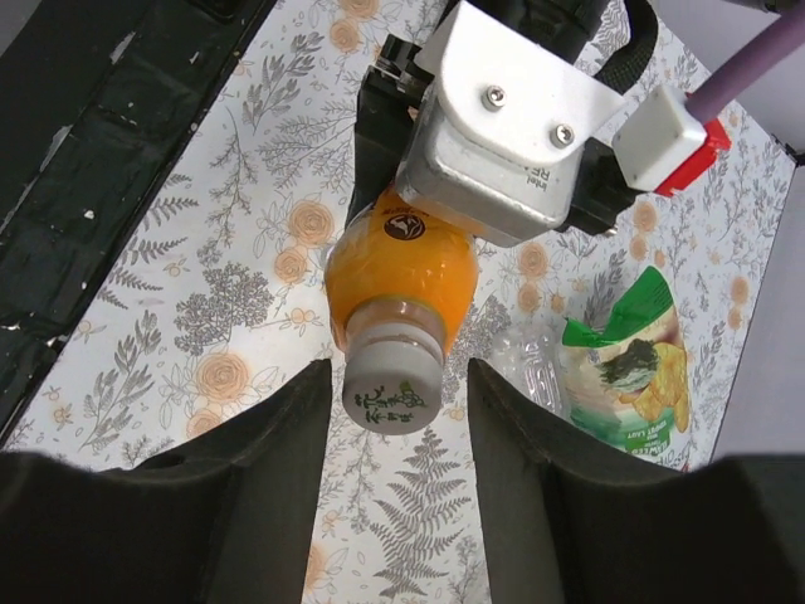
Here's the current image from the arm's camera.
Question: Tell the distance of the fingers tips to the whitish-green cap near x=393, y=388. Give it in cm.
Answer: 0.9

